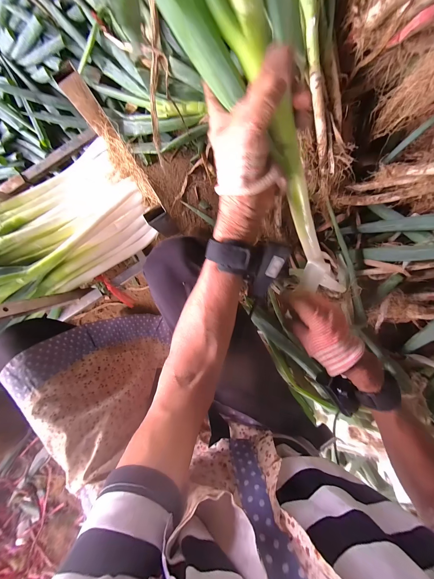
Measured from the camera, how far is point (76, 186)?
50.2cm

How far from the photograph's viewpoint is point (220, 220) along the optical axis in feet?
0.746

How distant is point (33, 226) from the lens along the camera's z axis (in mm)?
476

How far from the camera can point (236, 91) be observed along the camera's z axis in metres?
0.179

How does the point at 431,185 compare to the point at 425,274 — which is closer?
the point at 431,185

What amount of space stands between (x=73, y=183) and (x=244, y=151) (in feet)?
1.614

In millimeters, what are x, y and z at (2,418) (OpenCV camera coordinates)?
(-680, 411, 692)

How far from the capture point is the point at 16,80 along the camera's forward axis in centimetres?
56.2

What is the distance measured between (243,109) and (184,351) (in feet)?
0.785

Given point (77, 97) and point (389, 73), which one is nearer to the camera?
point (77, 97)

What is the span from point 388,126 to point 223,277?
1.753ft

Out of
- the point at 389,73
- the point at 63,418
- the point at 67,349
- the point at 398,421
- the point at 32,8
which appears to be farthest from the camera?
the point at 32,8

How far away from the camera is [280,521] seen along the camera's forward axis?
16.6 cm

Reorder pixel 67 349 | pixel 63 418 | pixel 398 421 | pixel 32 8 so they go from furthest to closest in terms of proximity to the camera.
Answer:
pixel 32 8
pixel 67 349
pixel 63 418
pixel 398 421

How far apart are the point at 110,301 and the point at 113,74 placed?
0.622m

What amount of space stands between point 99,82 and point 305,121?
2.248 feet

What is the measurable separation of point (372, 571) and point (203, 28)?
0.376 meters

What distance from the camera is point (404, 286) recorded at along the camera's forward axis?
57.2cm

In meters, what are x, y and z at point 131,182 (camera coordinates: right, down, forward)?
(-0.188, -0.234, 0.479)

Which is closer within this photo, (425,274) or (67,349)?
(67,349)

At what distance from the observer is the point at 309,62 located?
16.52 inches

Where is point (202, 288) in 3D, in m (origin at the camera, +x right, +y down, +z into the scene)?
(-0.016, -0.001, 0.245)

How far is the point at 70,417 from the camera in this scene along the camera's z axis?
336 mm
